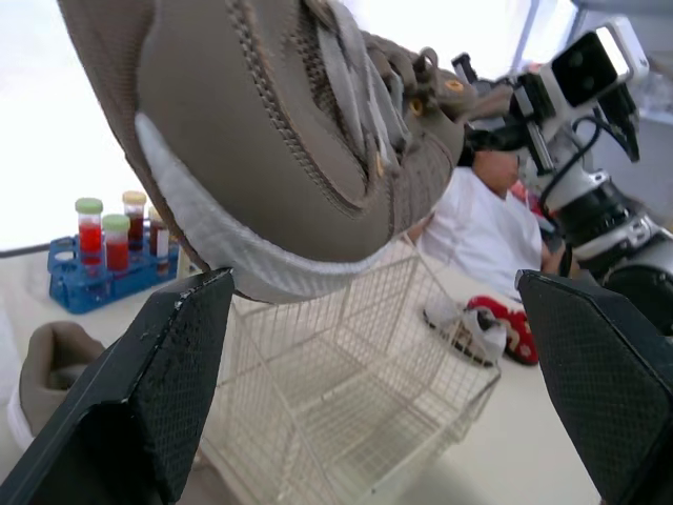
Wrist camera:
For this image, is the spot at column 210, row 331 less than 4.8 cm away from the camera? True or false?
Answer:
false
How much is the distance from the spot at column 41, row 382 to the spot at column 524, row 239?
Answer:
113.7 cm
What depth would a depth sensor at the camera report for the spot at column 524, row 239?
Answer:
116.1 cm
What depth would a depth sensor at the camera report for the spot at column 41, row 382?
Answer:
32.5 cm
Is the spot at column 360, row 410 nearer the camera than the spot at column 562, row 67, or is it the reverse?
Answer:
the spot at column 562, row 67
